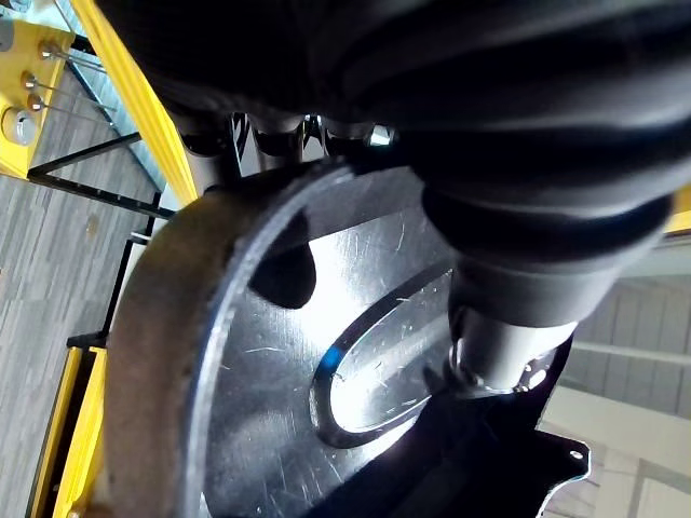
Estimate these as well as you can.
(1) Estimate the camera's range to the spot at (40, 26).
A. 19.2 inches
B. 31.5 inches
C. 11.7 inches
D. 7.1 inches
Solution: B
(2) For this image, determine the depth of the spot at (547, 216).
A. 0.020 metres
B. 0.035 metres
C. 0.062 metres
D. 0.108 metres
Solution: C
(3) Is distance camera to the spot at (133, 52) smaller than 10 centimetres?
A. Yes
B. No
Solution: A
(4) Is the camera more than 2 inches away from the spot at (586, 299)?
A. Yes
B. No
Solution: A
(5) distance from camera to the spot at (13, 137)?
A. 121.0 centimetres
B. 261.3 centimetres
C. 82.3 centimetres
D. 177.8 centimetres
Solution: C
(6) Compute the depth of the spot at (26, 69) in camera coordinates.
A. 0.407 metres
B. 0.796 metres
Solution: B
